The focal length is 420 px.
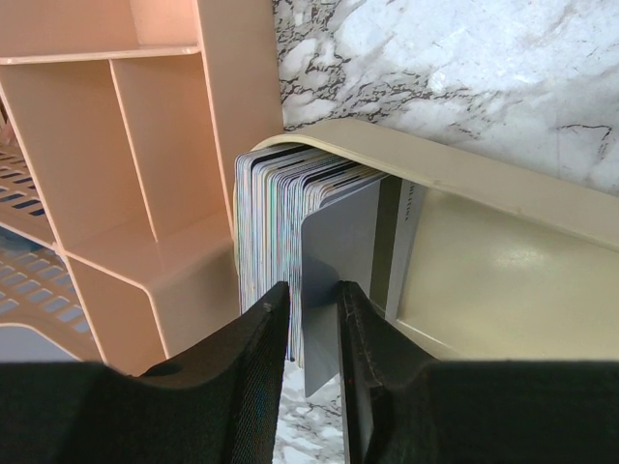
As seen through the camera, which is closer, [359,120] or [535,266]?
[535,266]

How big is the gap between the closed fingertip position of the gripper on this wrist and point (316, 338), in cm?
1.8

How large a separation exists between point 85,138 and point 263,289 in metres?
0.106

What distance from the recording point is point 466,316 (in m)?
0.182

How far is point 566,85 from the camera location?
0.425 feet

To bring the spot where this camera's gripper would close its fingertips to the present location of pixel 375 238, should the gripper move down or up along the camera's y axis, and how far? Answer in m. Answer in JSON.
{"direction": "up", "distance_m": 0.018}

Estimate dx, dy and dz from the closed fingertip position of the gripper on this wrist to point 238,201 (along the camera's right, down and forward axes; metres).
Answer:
(-0.027, -0.031, 0.002)

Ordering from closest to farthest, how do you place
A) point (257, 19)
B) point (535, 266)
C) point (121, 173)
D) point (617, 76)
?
1. point (617, 76)
2. point (535, 266)
3. point (257, 19)
4. point (121, 173)

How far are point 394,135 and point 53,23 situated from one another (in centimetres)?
13.8

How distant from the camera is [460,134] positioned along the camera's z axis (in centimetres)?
15.6

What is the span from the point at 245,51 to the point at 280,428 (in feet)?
0.909

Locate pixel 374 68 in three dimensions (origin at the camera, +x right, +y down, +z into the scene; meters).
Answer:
(0.026, -0.065, 0.165)

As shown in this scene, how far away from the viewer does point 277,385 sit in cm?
10.3

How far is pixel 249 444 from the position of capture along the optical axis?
0.069 metres

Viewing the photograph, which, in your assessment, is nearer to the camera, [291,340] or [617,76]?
[617,76]

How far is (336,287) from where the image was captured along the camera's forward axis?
0.477 ft

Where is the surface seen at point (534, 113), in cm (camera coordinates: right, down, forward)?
(7.7, -4.0, 13.8)

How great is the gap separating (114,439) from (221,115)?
0.151 meters

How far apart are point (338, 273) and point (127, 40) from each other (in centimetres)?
14.5

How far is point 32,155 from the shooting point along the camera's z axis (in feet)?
0.568

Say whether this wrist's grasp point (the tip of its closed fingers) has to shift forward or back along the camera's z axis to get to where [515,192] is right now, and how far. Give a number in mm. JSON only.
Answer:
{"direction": "back", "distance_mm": 28}

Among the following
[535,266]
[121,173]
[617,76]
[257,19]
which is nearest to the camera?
[617,76]

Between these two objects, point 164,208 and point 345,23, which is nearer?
point 345,23

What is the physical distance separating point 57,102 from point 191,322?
0.105m

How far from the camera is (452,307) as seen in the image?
184mm

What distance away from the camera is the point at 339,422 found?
27.8 cm

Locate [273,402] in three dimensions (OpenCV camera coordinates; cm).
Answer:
(-0.8, 4.0, 9.8)
